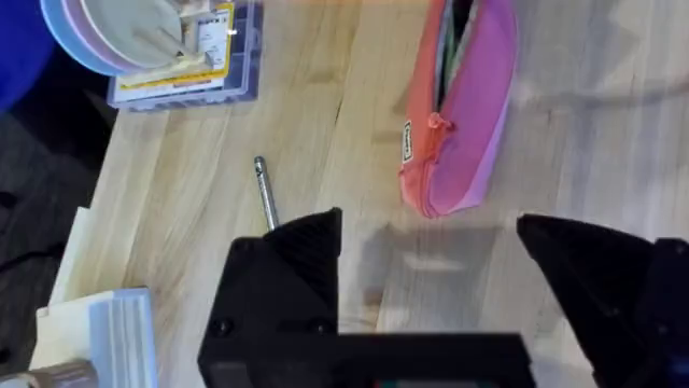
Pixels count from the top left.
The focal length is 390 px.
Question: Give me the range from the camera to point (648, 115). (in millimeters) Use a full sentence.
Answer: The distance from the camera to point (648, 115) is 348mm.

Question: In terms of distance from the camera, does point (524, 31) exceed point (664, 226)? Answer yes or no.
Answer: yes

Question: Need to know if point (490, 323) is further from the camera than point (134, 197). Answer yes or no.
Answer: no

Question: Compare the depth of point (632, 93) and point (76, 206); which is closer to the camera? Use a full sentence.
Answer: Of point (632, 93) and point (76, 206), the lower depth value goes to point (632, 93).

